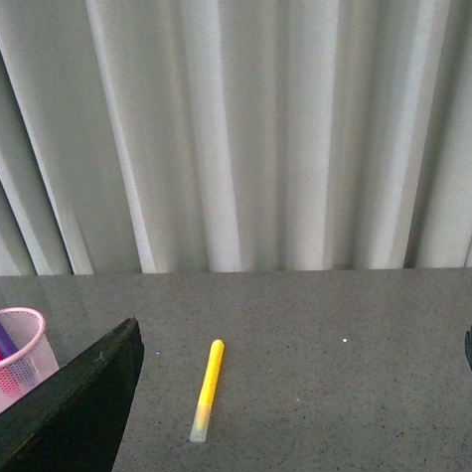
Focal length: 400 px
Check whether the pink cup seen at (2, 362) lies right of the TCP. Reply YES or NO. NO.
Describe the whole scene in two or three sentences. A dark grey, speckled surface stretches in front of a pale grey curtain with vertical folds. A yellow stick-like object with a pale end lies on the surface, and a pink mesh container holding something purple is partly visible at the left edge. Black gripper parts show at the lower left and at the right edge.
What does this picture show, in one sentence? It shows a yellow stick-like object and a pink mesh container on a dark grey surface, with a pale curtain behind and parts of a black gripper at the edges.
distance camera the pink cup seen at (2, 362) Approx. 13.5 inches.
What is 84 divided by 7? 84 divided by 7 is 12.
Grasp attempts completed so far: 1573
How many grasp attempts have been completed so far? 1573 grasp attempts
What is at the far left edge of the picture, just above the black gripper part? A pink mesh container
